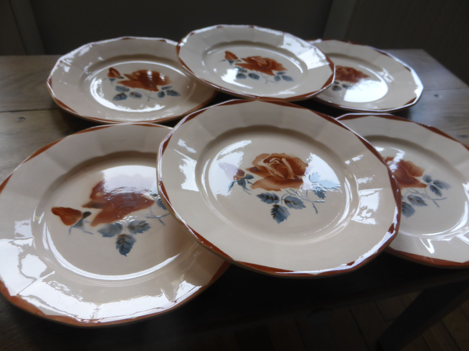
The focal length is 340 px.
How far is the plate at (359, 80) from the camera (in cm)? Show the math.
Edges: (309, 41), (418, 99)
Physical size ≈ 20.8 cm
Size in the image = √((418 - 309)² + (99 - 41)²) = 123 px
Depth = focal length × physical size / size in the image = 340 × 20.8 / 123 = 57.5 cm
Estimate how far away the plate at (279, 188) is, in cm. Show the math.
Edges: (158, 188), (399, 189)
Physical size ≈ 24.4 cm
Size in the image = √((399 - 158)² + (189 - 188)²) = 241 px
Depth = focal length × physical size / size in the image = 340 × 24.4 / 241 = 34.4 cm
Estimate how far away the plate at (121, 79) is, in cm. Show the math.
Edges: (48, 89), (214, 90)
Physical size ≈ 24.5 cm
Size in the image = √((214 - 48)² + (90 - 89)²) = 166 px
Depth = focal length × physical size / size in the image = 340 × 24.5 / 166 = 50.2 cm
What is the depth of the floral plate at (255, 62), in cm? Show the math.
Edges: (177, 55), (334, 68)
Physical size ≈ 23.9 cm
Size in the image = √((334 - 177)² + (68 - 55)²) = 158 px
Depth = focal length × physical size / size in the image = 340 × 23.9 / 158 = 51.4 cm
